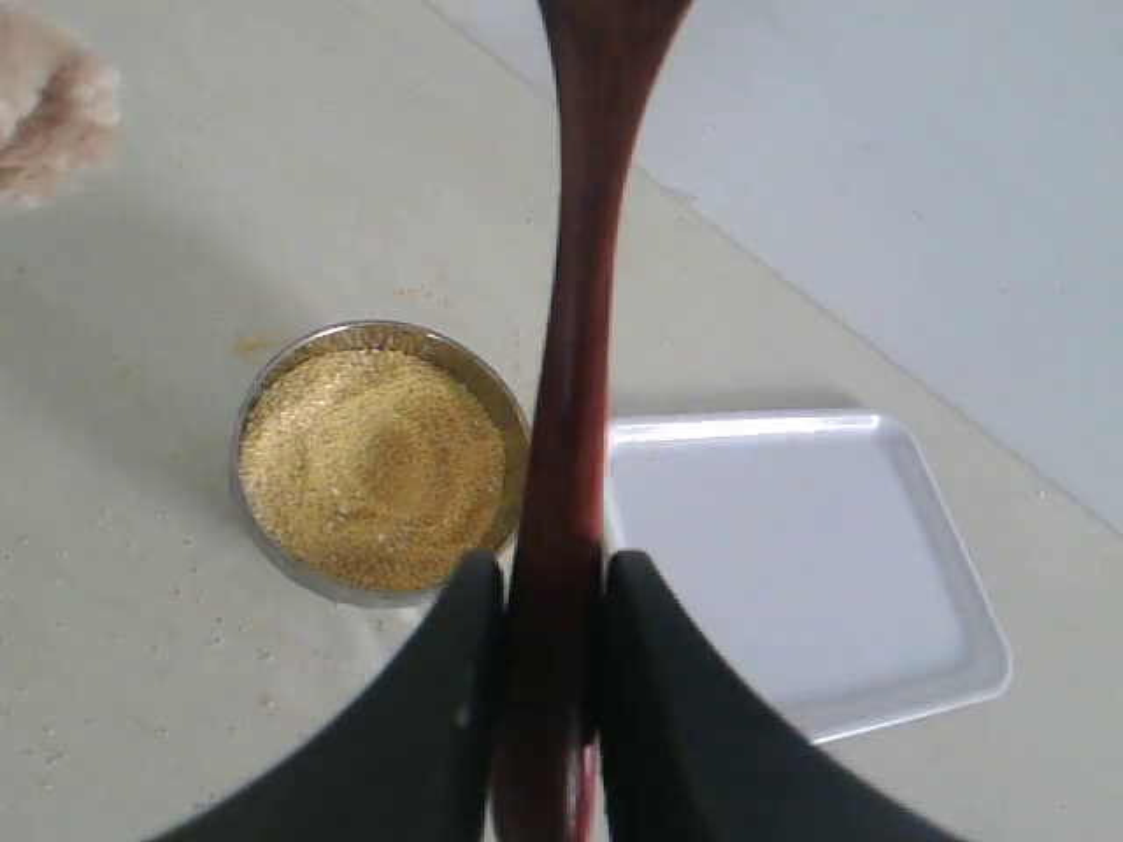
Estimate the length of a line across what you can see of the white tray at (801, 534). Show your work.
Physical size ≈ 19.7 cm
Edges: (760, 414), (843, 735)
Size in the image = sqrt((843 - 760)^2 + (735 - 414)^2) = 332 px
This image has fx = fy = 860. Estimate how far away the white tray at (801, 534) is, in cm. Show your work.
Depth = focal length * physical size / size in the image = 860 * 19.7 / 332 = 51.0 cm
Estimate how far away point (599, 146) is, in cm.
11.5
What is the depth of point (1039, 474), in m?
0.66
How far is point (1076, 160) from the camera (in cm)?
50.2
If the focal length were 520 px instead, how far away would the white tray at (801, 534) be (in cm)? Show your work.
Depth = focal length * physical size / size in the image = 520 * 19.7 / 332 = 30.9 cm
